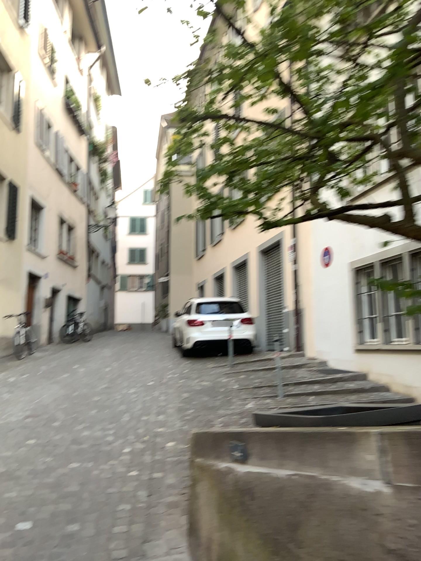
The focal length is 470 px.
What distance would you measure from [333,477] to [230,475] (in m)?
0.72

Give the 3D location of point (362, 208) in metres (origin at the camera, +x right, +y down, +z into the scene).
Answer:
(0.79, -0.37, 2.48)

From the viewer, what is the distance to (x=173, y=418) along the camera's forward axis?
16.3 ft

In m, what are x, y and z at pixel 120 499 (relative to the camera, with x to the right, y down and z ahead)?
(-0.60, 1.47, 3.12)

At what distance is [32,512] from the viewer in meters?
2.96

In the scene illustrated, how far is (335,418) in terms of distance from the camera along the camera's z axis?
223 centimetres

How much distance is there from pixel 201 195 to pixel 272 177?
425 millimetres

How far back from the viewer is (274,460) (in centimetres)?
186

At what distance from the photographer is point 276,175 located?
2283 millimetres

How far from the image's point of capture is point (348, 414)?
2.28 meters

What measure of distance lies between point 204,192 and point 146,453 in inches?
98.1

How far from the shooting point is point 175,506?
300 cm

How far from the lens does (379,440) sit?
1378 millimetres

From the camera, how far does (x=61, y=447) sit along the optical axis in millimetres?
4141

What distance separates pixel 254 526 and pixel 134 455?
219cm

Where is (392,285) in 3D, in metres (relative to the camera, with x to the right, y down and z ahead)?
(0.86, 0.03, 2.23)
